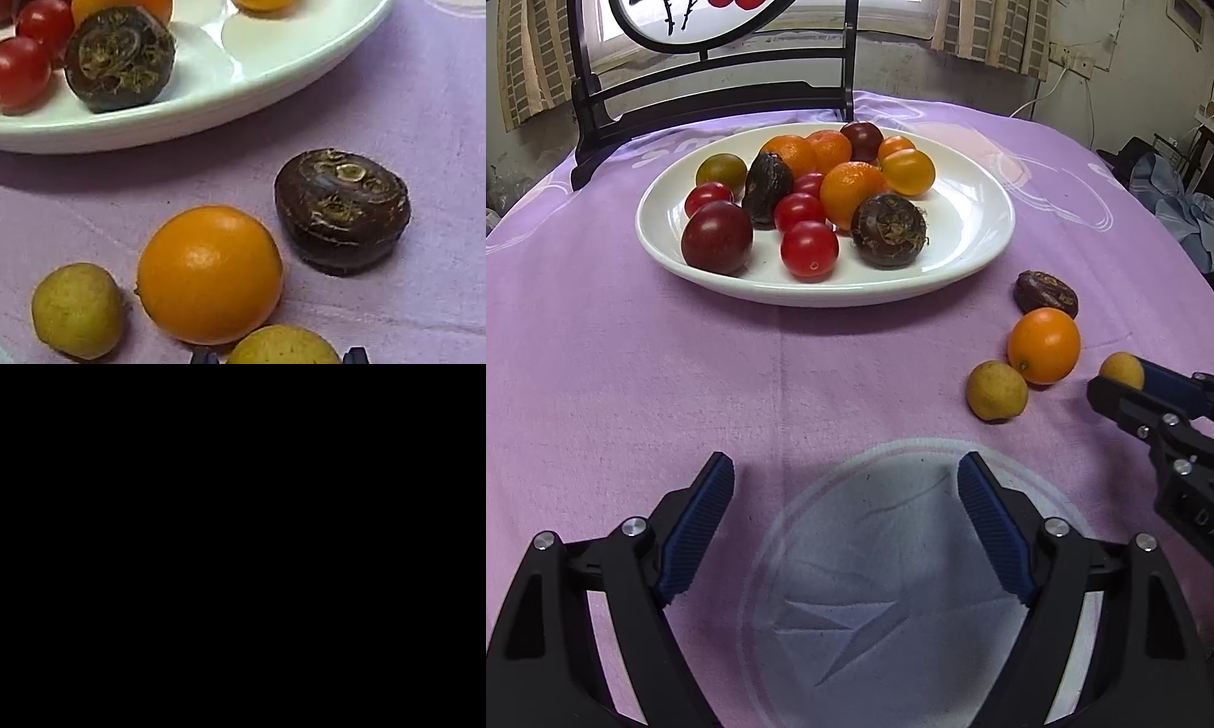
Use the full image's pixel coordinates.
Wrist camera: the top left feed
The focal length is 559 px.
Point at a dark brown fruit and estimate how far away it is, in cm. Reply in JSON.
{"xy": [342, 210], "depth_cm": 16.1}
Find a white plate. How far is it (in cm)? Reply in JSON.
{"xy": [333, 15], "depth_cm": 24.8}
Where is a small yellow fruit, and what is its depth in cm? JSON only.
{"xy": [77, 311], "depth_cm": 14.1}
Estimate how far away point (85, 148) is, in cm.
17.7
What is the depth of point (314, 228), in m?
0.160
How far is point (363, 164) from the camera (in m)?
0.177
